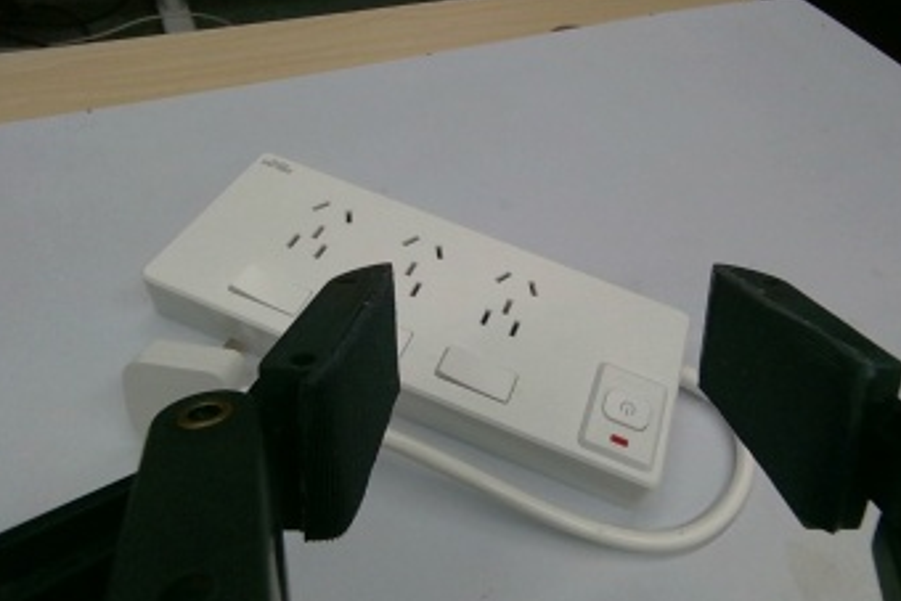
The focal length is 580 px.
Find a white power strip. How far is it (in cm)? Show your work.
Pixel: (541, 353)
Edge pixels: (193, 225), (672, 416)
Span in the image = sqrt((672 - 193)^2 + (416 - 225)^2) = 516 px
True span: about 21.0 cm
Distance = focal length * true span / span in the image = 580 * 21.0 / 516 = 23.6 cm
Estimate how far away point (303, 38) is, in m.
0.409
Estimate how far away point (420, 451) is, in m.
0.203
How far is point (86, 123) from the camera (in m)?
0.295
